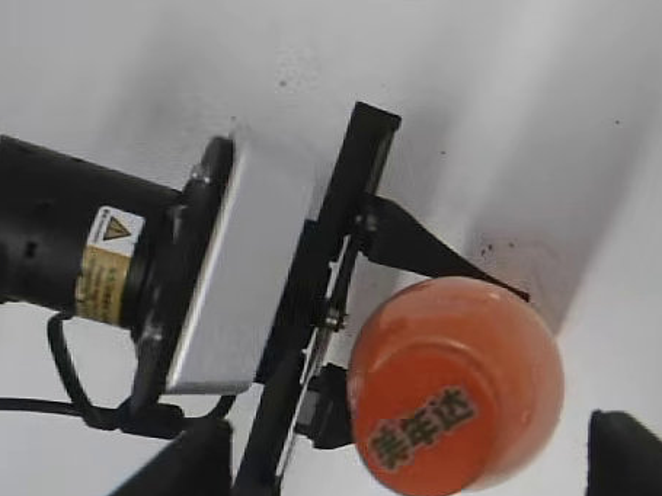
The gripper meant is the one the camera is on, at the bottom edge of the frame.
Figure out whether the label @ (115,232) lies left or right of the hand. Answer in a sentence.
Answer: Relative to the end effector, the label @ (115,232) falls on the left.
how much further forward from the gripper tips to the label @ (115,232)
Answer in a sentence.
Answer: Looking down the gripper's axis, the fingertips are behind the label @ (115,232) by 5.5 inches.
